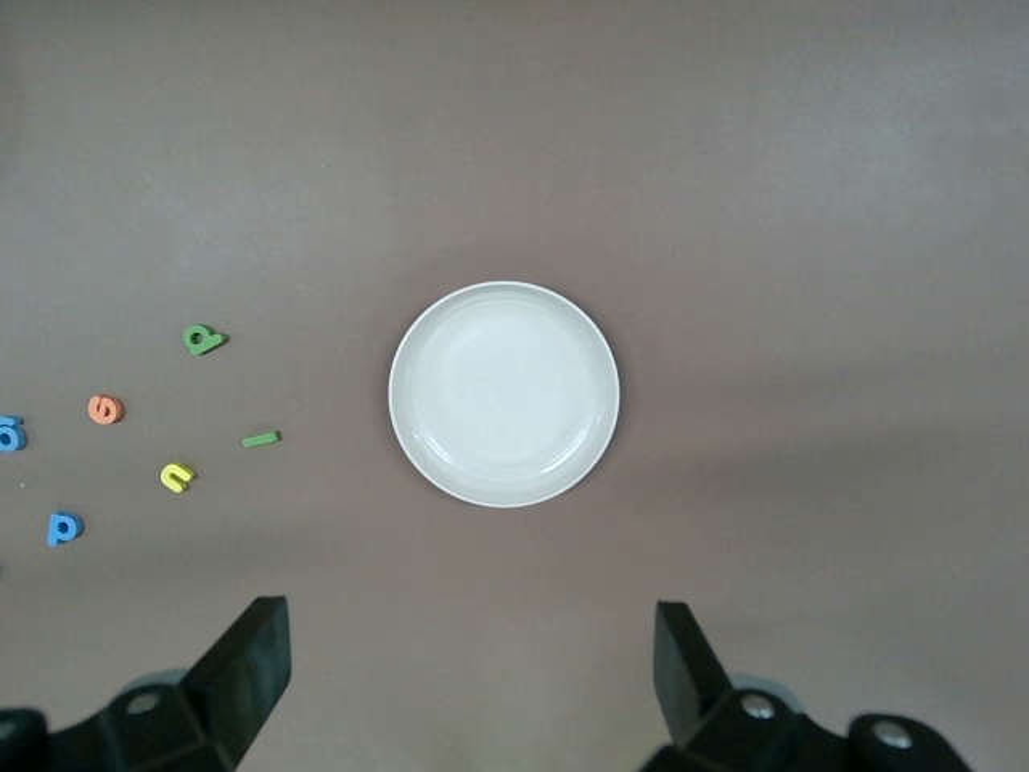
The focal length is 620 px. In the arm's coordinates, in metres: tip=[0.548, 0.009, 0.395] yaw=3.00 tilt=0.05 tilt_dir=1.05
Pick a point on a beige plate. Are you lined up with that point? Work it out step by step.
Beige plate: at (504, 394)
Going straight down, the gripper lands at: (509, 384)
Error right in the image ≈ -0.006 m
Error up in the image ≈ -0.009 m
Image right, in the arm's axes = (cos(yaw), sin(yaw)) = (cos(3.00), sin(3.00)) = (-0.990, 0.141)
Image up, in the arm's axes = (-sin(yaw), cos(yaw)) = (-0.141, -0.990)
Move = error right · image right + error up · image up = -0.006 · (-0.990, 0.141) + (-0.009) · (-0.141, -0.990) = (0.007, 0.008) m
Goal = tip + move = (0.548, 0.009) + (0.007, 0.008) = (0.555, 0.017) m
Distance to move = √(0.007² + 0.008²) = 0.011 m
Lined up (within 0.02 m)? 0.011 < 0.02, so yes
